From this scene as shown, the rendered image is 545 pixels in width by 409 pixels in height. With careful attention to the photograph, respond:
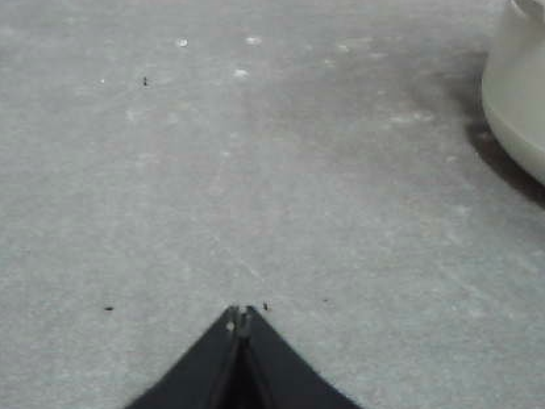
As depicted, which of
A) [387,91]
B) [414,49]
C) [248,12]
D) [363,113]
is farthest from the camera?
[248,12]

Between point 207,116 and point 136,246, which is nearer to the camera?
point 136,246

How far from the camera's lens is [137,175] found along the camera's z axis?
1.184ft

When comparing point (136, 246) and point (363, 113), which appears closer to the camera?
point (136, 246)

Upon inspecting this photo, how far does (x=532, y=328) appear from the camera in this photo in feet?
0.897

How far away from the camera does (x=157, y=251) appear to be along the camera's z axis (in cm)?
30.6

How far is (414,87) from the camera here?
0.469 m

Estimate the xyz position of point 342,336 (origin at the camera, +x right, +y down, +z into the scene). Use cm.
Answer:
(3.1, 5.8, 26.5)

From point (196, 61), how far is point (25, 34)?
0.173 metres

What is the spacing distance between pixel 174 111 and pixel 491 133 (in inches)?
8.68

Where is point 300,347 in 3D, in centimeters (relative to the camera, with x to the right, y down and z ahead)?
(1.2, 6.2, 25.9)

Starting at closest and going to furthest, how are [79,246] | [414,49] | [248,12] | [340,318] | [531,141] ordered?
[340,318], [79,246], [531,141], [414,49], [248,12]

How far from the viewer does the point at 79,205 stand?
33.6cm

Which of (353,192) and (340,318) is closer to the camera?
(340,318)

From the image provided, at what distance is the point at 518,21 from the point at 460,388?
203mm

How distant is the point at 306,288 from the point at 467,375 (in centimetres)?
8.0

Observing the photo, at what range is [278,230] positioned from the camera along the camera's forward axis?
1.059 ft

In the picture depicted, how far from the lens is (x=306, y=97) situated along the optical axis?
1.479 ft

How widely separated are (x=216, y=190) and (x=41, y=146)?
0.414 ft

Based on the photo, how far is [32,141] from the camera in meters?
0.391

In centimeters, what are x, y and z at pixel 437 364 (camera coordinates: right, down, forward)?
(6.9, 6.7, 25.5)

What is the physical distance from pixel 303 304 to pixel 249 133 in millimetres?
161

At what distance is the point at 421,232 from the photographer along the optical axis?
32.5cm
